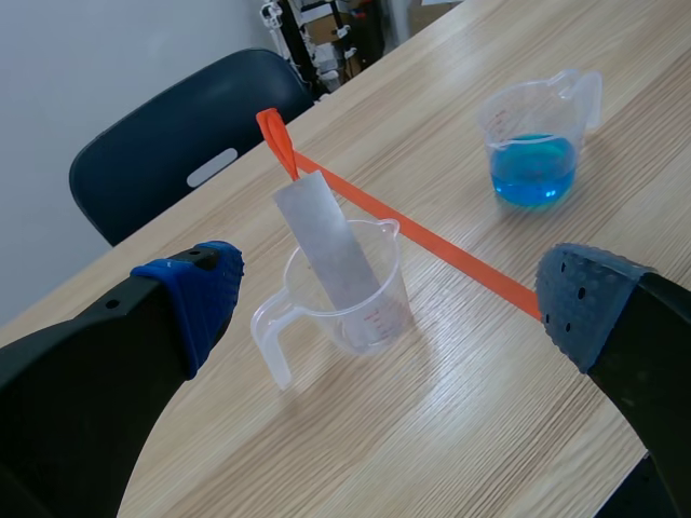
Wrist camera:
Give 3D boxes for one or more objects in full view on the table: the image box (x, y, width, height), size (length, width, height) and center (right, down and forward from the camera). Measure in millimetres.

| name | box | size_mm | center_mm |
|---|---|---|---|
| clear plastic measuring cup | [250, 219, 161, 169] | [129, 85, 88] | [-6, 39, 351] |

